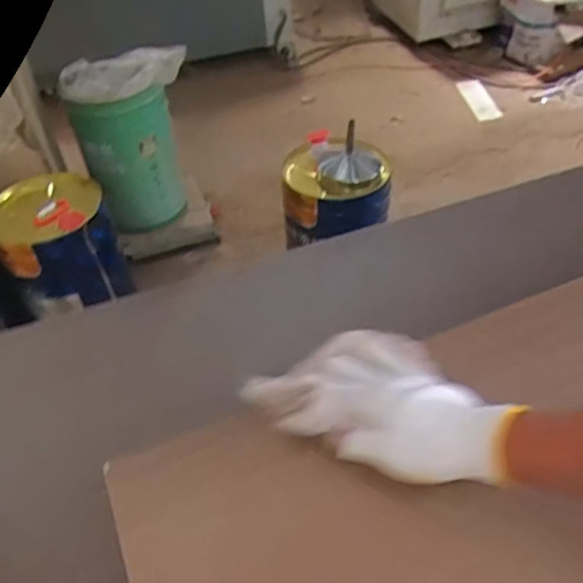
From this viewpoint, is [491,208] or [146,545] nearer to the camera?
[146,545]

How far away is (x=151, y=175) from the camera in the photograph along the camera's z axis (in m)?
1.643

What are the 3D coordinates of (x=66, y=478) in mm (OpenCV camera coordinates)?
(-251, 208, 683)

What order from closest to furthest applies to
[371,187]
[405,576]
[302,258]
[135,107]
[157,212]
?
[405,576] < [302,258] < [371,187] < [135,107] < [157,212]

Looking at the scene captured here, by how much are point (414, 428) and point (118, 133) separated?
1.274 meters

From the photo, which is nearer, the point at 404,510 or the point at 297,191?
the point at 404,510

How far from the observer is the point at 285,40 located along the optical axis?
248.1 cm

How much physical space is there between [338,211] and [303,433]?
0.872 metres

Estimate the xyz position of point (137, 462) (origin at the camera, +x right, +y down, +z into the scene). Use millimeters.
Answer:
(-136, 150, 540)

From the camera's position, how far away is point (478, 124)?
2223 millimetres

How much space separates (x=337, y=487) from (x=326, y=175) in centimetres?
94.4

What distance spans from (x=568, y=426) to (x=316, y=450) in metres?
0.192

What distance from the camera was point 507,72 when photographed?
7.614 feet

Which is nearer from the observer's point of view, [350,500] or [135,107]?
[350,500]

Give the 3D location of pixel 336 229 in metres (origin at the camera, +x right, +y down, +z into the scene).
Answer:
(0.098, -0.136, 1.341)

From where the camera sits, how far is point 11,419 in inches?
27.21

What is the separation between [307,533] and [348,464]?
62 mm

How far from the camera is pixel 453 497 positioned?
463 mm

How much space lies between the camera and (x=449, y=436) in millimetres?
463

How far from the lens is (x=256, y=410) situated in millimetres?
546

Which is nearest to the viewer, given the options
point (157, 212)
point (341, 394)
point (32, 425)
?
point (341, 394)

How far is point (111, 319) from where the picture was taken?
0.778m

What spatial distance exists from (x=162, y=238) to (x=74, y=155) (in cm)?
36.1
